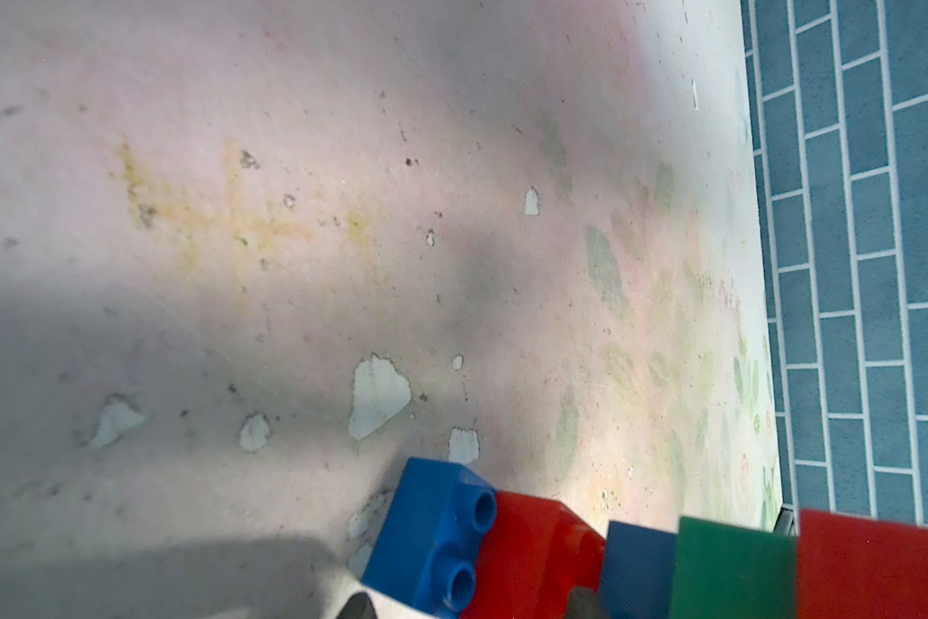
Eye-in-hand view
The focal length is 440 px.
From the hand's current position, the red lego brick at pixel (542, 553) is to the right.
Distance from the fingertips to the blue brick at pixel (440, 518): 1.6 cm.
Counting only the direction the gripper points, the red lego brick at pixel (542, 553) is ahead of the jaw tips by 0.7 cm.
For the arm to point straight at the red lego brick at pixel (542, 553), its up/down shift in the gripper's own frame is 0.3 cm up.
